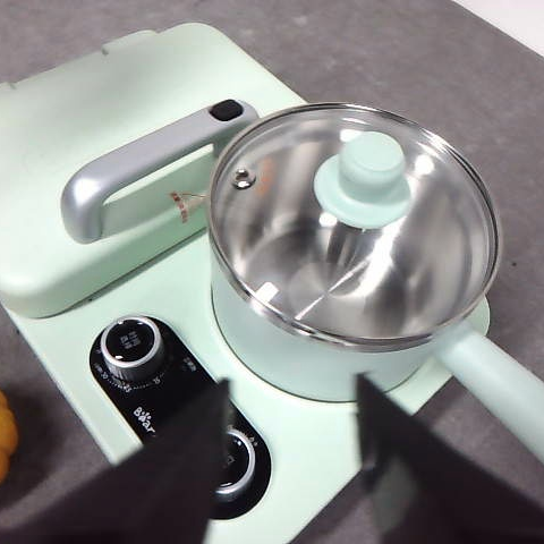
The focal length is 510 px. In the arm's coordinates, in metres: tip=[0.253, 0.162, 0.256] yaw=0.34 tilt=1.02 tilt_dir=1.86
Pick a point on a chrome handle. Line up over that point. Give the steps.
Chrome handle: at (136, 164)
Where the gripper would land: (260, 536)
Error right in the image ≈ -0.083 m
Error up in the image ≈ 0.176 m
Image right, in the arm's axes = (cos(yaw), sin(yaw)) = (cos(0.34), sin(0.34)) = (0.943, 0.333)
Image up, in the arm's axes = (-sin(yaw), cos(yaw)) = (-0.333, 0.943)
Move = error right × image right + error up × image up = -0.083 × (0.943, 0.333) + 0.176 × (-0.333, 0.943) = (-0.137, 0.138) m
New position = tip + move = (0.253, 0.162) + (-0.137, 0.138) = (0.116, 0.300) m
Distance to move = √((-0.137)² + 0.138²) = 0.194 m
Already lined up (within 0.02 m)? 0.194 ≥ 0.02, so no
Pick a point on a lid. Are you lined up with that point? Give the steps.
Lid: at (356, 221)
Where the gripper would land: (260, 536)
Error right in the image ≈ 0.035 m
Error up in the image ≈ 0.117 m
Image right, in the arm's axes = (cos(yaw), sin(yaw)) = (cos(0.34), sin(0.34)) = (0.943, 0.333)
Image up, in the arm's axes = (-sin(yaw), cos(yaw)) = (-0.333, 0.943)
Move = error right × image right + error up × image up = 0.035 × (0.943, 0.333) + 0.117 × (-0.333, 0.943) = (-0.006, 0.122) m
New position = tip + move = (0.253, 0.162) + (-0.006, 0.122) = (0.247, 0.284) m
Distance to move = √((-0.006)² + 0.122²) = 0.122 m
Lined up (within 0.02 m)? 0.122 ≥ 0.02, so no
